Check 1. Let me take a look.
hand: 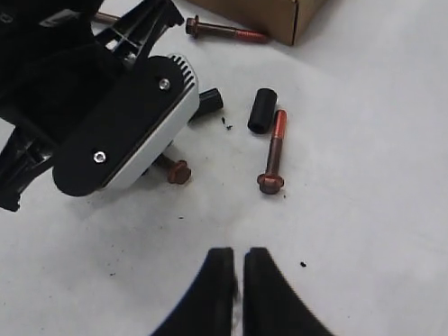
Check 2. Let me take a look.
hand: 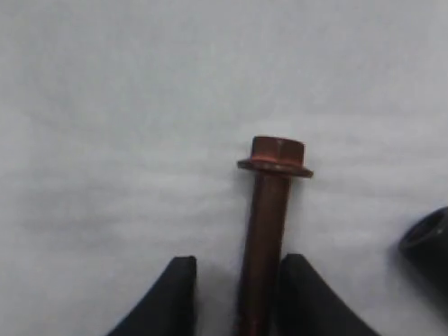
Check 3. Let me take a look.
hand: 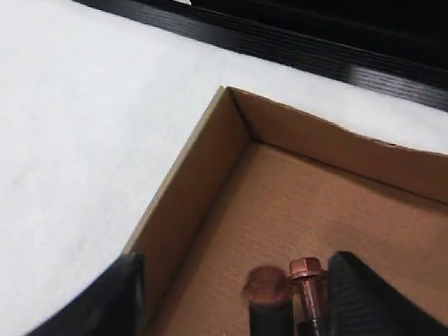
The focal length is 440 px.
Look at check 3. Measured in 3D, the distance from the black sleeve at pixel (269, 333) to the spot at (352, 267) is 8.6 cm.
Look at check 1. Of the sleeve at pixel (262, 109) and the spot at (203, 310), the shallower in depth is the spot at (203, 310).
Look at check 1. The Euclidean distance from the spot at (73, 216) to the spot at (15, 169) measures 8.7 cm.
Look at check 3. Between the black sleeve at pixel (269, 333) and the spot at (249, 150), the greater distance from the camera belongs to the spot at (249, 150).
